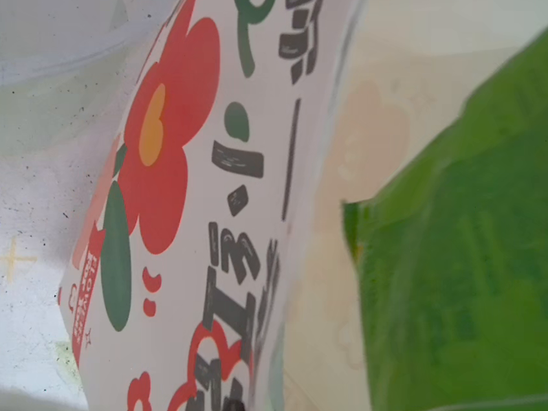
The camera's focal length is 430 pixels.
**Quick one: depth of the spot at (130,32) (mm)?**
366 millimeters

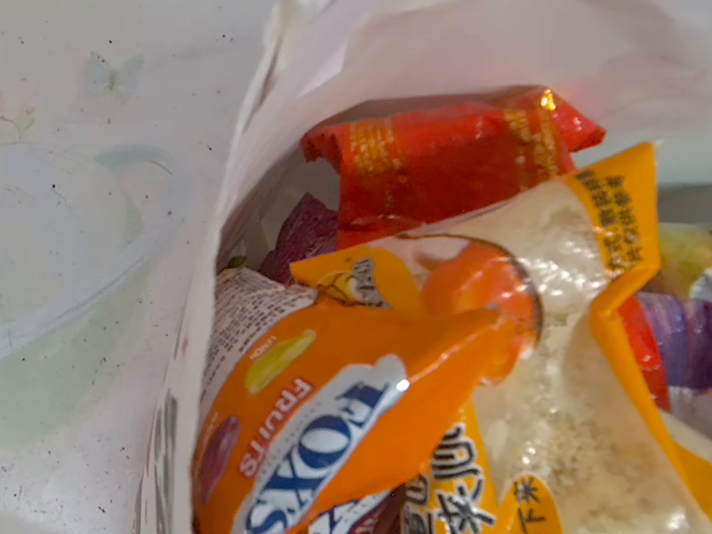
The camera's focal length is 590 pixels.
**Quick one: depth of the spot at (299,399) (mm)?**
107 millimeters

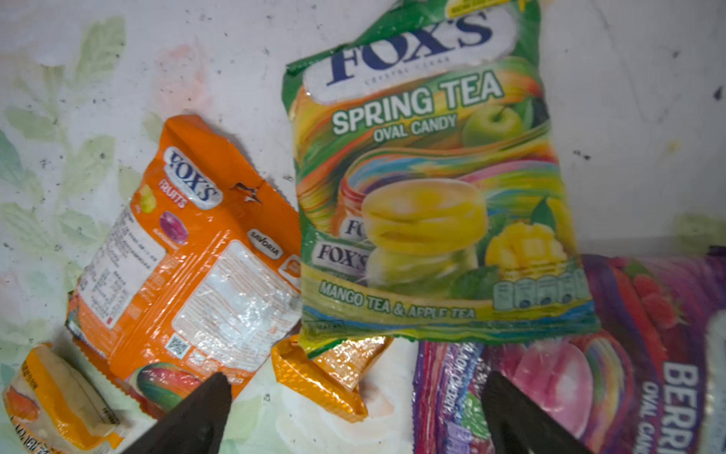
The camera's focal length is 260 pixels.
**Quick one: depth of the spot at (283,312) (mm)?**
145 millimeters

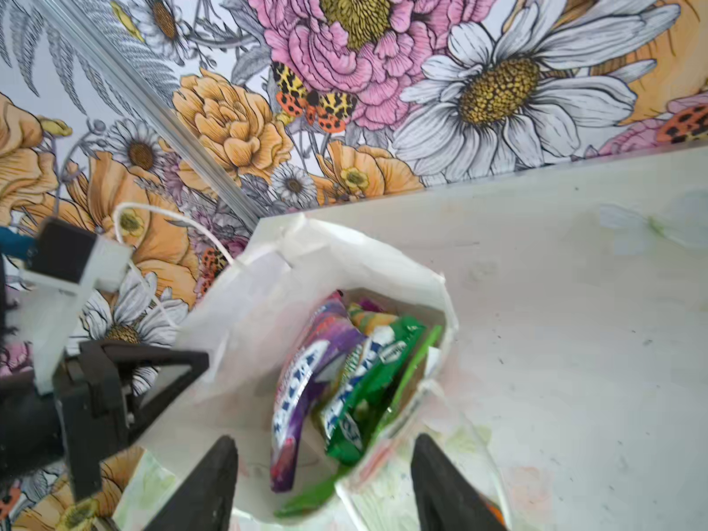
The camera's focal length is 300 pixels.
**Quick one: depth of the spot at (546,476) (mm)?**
310 millimeters

